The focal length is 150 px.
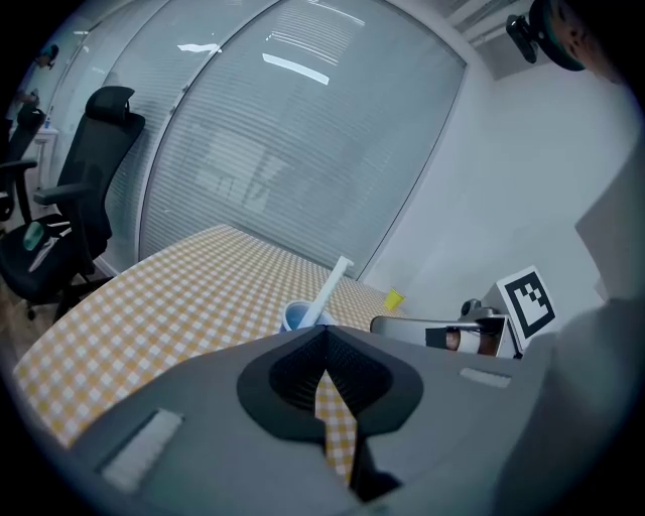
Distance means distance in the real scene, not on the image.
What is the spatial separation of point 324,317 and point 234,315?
13.5 centimetres

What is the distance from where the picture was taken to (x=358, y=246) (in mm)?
646

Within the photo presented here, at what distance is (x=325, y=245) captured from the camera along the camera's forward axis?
625mm

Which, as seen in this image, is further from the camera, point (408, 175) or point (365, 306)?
point (408, 175)

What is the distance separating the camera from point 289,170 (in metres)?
0.510

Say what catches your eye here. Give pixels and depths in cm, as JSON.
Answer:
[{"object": "blue cup", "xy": [299, 315], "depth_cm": 19.5}]

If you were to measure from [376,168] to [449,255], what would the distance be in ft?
1.596

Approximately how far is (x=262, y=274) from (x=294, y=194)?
0.342 m

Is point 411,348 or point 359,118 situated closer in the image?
point 411,348

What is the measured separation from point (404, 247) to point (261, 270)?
0.588 meters

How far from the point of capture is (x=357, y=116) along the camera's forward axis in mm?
466

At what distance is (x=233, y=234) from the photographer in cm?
44.4

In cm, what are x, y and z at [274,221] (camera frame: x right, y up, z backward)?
(-19.1, 13.3, -56.3)

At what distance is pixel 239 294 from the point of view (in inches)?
9.66

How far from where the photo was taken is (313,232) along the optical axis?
600 mm

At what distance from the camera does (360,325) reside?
1.167ft

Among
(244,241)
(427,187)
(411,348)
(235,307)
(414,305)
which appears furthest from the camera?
(414,305)

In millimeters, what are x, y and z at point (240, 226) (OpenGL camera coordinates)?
(-329, 116, -546)
